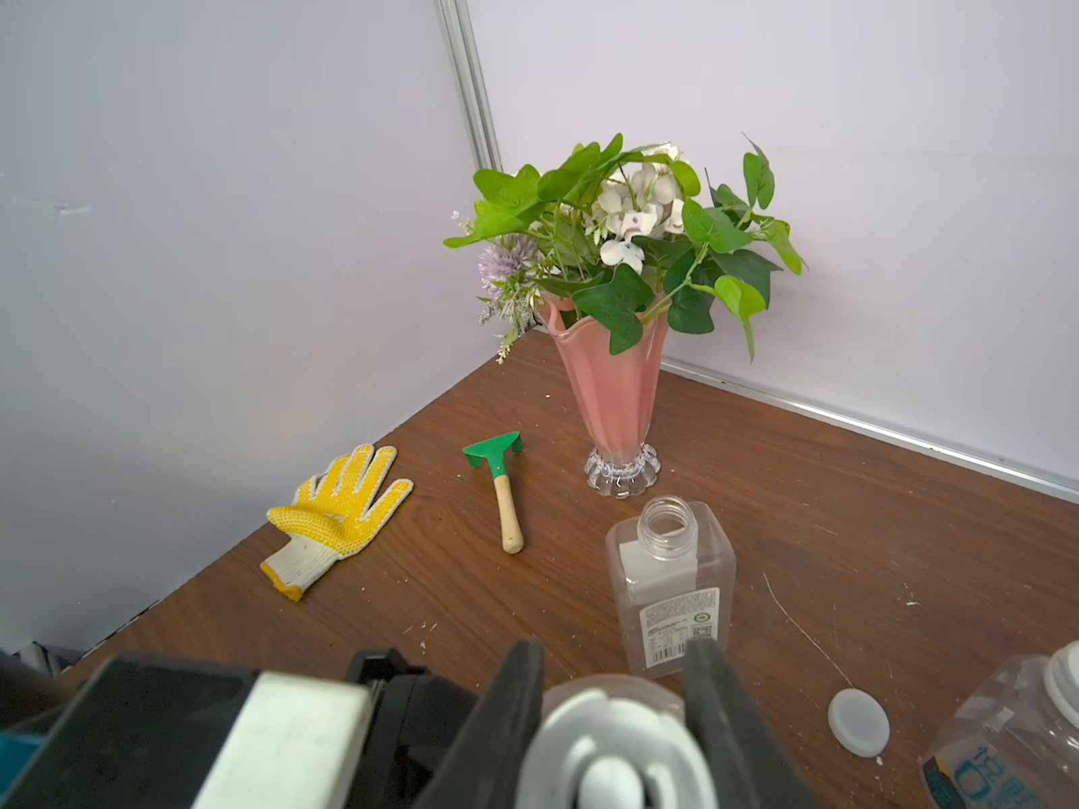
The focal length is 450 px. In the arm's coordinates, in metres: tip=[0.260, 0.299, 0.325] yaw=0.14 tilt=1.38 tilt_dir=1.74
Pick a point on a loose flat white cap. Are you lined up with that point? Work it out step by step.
Loose flat white cap: at (858, 721)
Going straight down, the gripper lands: below the picture
Gap right in the picture ≈ 0.163 m
Gap up in the picture ≈ 0.095 m
Picture right, in the arm's axes = (cos(yaw), sin(yaw)) = (cos(0.14), sin(0.14)) = (0.990, 0.140)
Picture up, in the arm's axes = (-sin(yaw), cos(yaw)) = (-0.140, 0.990)
Move = gap right × picture right + gap up × picture up = 0.163 × (0.990, 0.140) + 0.095 × (-0.140, 0.990) = (0.148, 0.117) m
Target = tip + move = (0.260, 0.299) + (0.148, 0.117) = (0.408, 0.416) m
Distance to move = √(0.148² + 0.117²) = 0.189 m
Lined up (within 0.02 m)? 0.189 ≥ 0.02, so no
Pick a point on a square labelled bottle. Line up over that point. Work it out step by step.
Square labelled bottle: at (672, 582)
Going straight down, the gripper lands: below the picture
Gap right in the picture ≈ 0.031 m
Gap up in the picture ≈ 0.140 m
Picture right, in the arm's axes = (cos(yaw), sin(yaw)) = (cos(0.14), sin(0.14)) = (0.990, 0.140)
Picture up, in the arm's axes = (-sin(yaw), cos(yaw)) = (-0.140, 0.990)
Move = gap right × picture right + gap up × picture up = 0.031 × (0.990, 0.140) + 0.140 × (-0.140, 0.990) = (0.011, 0.143) m
Target = tip + move = (0.260, 0.299) + (0.011, 0.143) = (0.271, 0.442) m
Distance to move = √(0.011² + 0.143²) = 0.143 m
Lined up already (within 0.02 m)? 0.143 ≥ 0.02, so no
